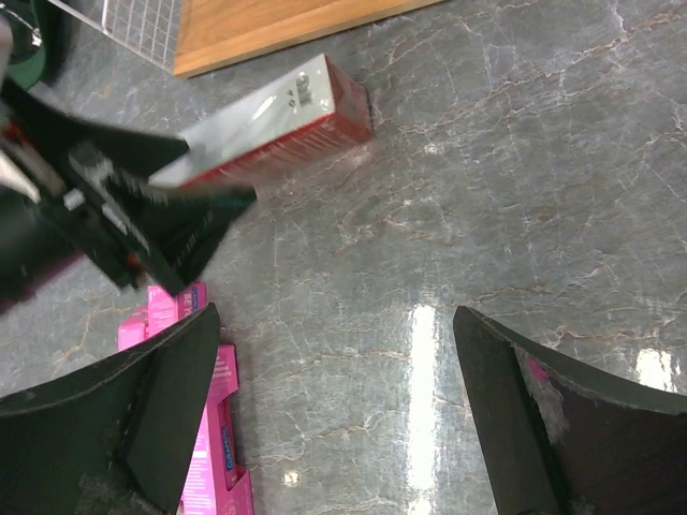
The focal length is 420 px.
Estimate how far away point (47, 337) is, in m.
0.504
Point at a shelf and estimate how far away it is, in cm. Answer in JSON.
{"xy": [279, 27], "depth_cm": 34.0}
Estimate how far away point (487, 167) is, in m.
0.254
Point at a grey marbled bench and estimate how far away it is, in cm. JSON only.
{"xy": [515, 161], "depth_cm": 24.6}
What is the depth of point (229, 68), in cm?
38.6
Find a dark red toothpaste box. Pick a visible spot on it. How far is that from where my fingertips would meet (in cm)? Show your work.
Where the fingertips would meet: pixel (336, 317), depth ≈ 14.9 cm
Dark red toothpaste box: pixel (290, 123), depth ≈ 26.7 cm
Ahead = object depth - fingertip depth = 26.7 - 14.9 = 11.8 cm
Right of the fingertips ≈ -3.1 cm
Down from the fingertips ≈ -10.6 cm
Straight-line distance = √(ahead² + right² + down²) = √(11.8² + (-3.1)² + (-10.6)²) = 16.2 cm
